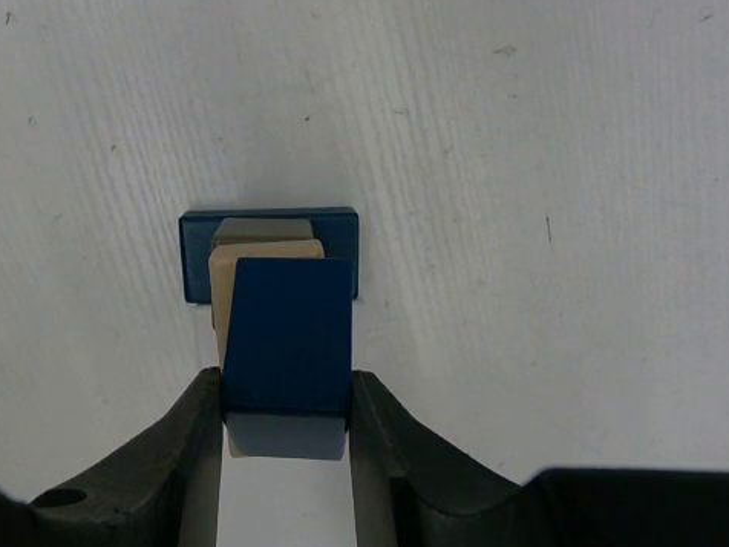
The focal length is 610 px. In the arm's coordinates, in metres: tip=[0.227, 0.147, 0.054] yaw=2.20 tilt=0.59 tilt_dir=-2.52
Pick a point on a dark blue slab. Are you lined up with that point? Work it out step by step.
Dark blue slab: pixel (290, 336)
Where the gripper would land: (291, 368)
Gap right in the image ≈ 0.000 m
Gap up in the image ≈ 0.010 m
Image right, in the arm's axes = (cos(yaw), sin(yaw)) = (cos(2.20), sin(2.20)) = (-0.589, 0.808)
Image up, in the arm's axes = (-sin(yaw), cos(yaw)) = (-0.808, -0.589)
Move = gap right × image right + gap up × image up = 0.000 × (-0.589, 0.808) + 0.010 × (-0.808, -0.589) = (-0.008, -0.006) m
New position = tip + move = (0.227, 0.147) + (-0.008, -0.006) = (0.219, 0.141) m
Length of the move = √((-0.008)² + (-0.006)²) = 0.010 m
Lined up (within 0.02 m)? 0.010 < 0.02, so yes
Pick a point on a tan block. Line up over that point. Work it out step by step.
Tan block: pixel (225, 256)
Where the gripper would land: (291, 368)
Gap right in the image ≈ -0.018 m
Gap up in the image ≈ 0.025 m
Image right, in the arm's axes = (cos(yaw), sin(yaw)) = (cos(2.20), sin(2.20)) = (-0.589, 0.808)
Image up, in the arm's axes = (-sin(yaw), cos(yaw)) = (-0.808, -0.589)
Move = gap right × image right + gap up × image up = -0.018 × (-0.589, 0.808) + 0.025 × (-0.808, -0.589) = (-0.010, -0.029) m
New position = tip + move = (0.227, 0.147) + (-0.010, -0.029) = (0.217, 0.118) m
Length of the move = √((-0.010)² + (-0.029)²) = 0.031 m
Lined up to begin with (within 0.02 m)? 0.031 ≥ 0.02, so no
